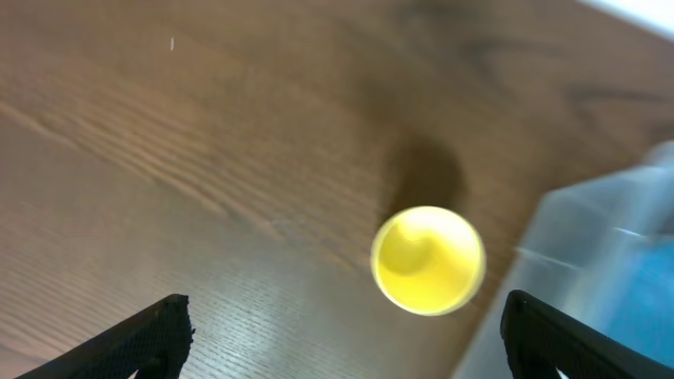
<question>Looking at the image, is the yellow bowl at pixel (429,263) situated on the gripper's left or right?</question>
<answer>Right</answer>
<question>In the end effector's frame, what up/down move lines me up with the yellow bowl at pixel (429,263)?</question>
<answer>13.0 cm down</answer>
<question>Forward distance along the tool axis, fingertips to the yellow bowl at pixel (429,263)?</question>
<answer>18.5 cm</answer>
